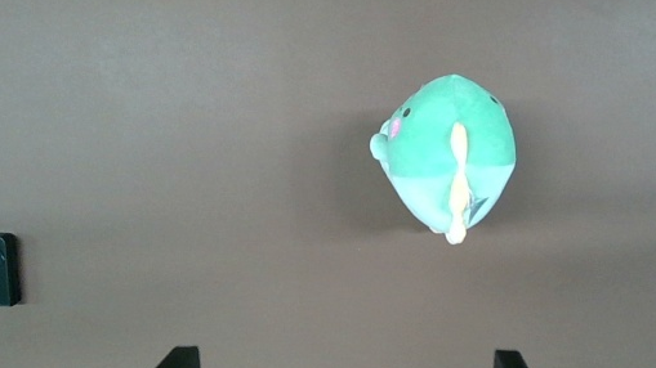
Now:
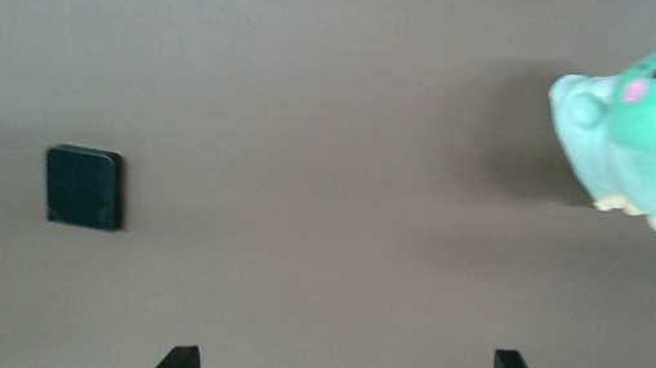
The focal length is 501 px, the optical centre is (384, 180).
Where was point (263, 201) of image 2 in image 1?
[145, 261]
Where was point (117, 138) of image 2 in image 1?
[7, 219]
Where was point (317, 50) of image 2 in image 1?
[175, 124]
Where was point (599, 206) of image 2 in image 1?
[432, 229]
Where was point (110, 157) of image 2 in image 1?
[2, 237]
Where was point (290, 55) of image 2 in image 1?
[152, 131]
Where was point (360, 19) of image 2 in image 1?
[207, 94]
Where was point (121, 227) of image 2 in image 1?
[20, 301]
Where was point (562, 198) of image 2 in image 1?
[407, 227]
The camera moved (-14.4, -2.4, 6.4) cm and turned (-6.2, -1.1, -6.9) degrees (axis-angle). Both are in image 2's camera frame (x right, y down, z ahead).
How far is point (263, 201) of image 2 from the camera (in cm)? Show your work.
Match in image 1: (145, 261)
Lens distortion: small
Corrected for the turn = (145, 261) rotated by (6.2, 1.1, 6.9) degrees = (154, 178)
Shift in x = 154 - 263 = -109 px
Pixels from centre = 154 - 384 = -230 px
Depth = (focal length * move right - pixels from centre * move ahead) / shift = (501 * (-14.4) - (-230) * 6.4) / (-109) = (-7214.4 - (-1472)) / (-109) = -5742.4 / (-109) = 52.7 cm
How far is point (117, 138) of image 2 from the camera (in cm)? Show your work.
Match in image 1: (7, 219)
Lens distortion: small
Corrected for the turn = (7, 219) rotated by (6.2, 1.1, 6.9) degrees = (22, 120)
Shift in x = 22 - 117 = -95 px
Pixels from centre = 22 - 384 = -362 px
Depth = (focal length * move right - pixels from centre * move ahead) / shift = (501 * (-14.4) - (-362) * 6.4) / (-95) = (-7214.4 - (-2316.8)) / (-95) = -4897.6 / (-95) = 51.6 cm
